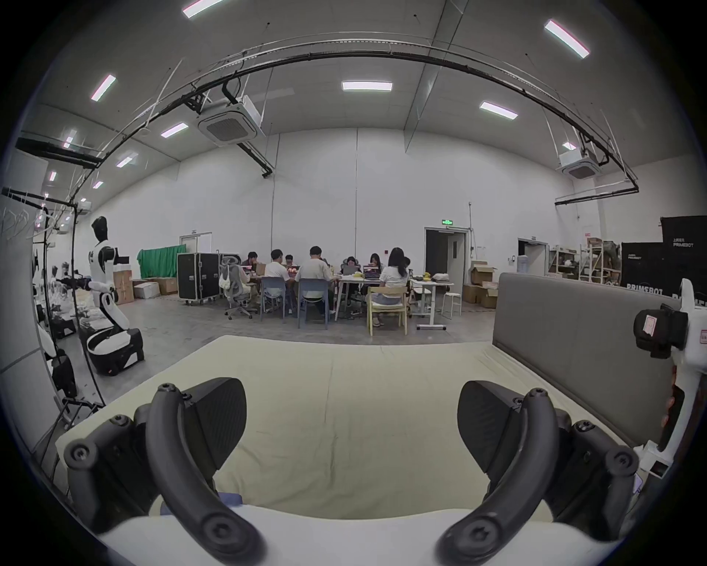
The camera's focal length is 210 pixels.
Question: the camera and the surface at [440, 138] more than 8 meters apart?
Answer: no

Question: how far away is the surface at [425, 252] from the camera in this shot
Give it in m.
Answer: About 5.88 meters from the camera.

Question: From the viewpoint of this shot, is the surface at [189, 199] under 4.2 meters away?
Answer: no

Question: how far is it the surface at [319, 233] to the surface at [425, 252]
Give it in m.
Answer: Around 3.11 meters.

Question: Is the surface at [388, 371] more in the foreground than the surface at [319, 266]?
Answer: yes

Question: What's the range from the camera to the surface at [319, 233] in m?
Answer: Around 5.86 meters.

